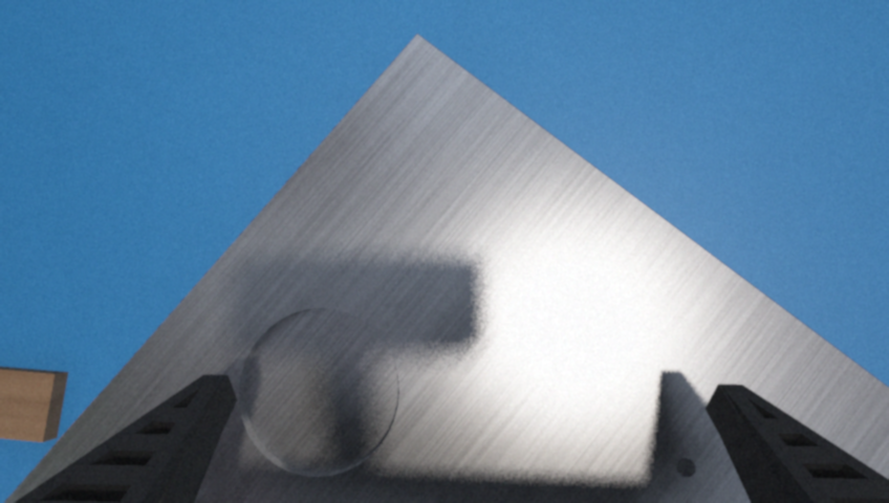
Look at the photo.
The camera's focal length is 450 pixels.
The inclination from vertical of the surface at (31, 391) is 90°.
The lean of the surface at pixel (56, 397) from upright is 1°.
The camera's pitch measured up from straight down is 8°.
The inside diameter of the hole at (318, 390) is 1.8 in.
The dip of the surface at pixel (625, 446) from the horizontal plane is 0°.
